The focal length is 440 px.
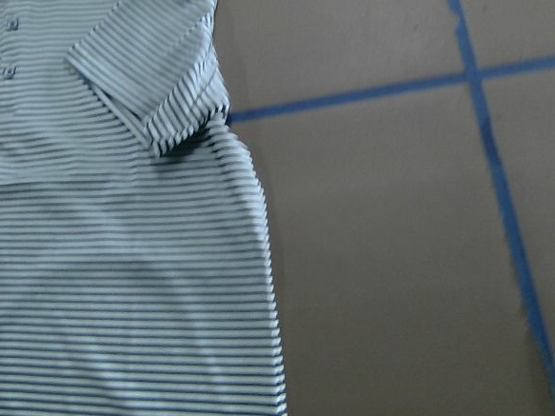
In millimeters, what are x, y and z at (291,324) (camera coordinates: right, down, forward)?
(10, 84, 316)

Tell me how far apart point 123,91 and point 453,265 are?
30.6 cm

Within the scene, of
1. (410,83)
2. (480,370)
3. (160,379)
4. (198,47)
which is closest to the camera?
(480,370)

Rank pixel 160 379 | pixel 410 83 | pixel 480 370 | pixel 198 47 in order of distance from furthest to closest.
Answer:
pixel 198 47
pixel 410 83
pixel 160 379
pixel 480 370

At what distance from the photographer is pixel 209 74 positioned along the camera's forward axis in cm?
37.6

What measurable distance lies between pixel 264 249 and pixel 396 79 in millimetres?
170

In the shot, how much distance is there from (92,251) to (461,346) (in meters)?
0.283

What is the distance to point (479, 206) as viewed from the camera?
313 mm

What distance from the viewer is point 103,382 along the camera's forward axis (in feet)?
1.069

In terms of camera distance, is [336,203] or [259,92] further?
[259,92]

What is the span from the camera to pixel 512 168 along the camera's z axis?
316mm

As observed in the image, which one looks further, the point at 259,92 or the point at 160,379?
the point at 259,92

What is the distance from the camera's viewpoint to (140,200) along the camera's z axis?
0.359 m

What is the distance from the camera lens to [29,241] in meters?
0.366

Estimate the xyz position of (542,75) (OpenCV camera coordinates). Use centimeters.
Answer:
(19.8, -9.9, 32.9)

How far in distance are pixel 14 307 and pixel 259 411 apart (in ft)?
0.702

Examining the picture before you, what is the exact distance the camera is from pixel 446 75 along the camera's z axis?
342mm

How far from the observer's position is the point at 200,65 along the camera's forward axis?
37.9 cm

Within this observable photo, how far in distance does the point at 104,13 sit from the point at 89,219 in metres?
0.198

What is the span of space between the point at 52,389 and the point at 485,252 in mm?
333

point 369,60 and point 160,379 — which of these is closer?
point 160,379

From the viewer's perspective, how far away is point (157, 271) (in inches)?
13.39

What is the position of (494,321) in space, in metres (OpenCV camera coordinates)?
(0.145, 0.076, 0.293)
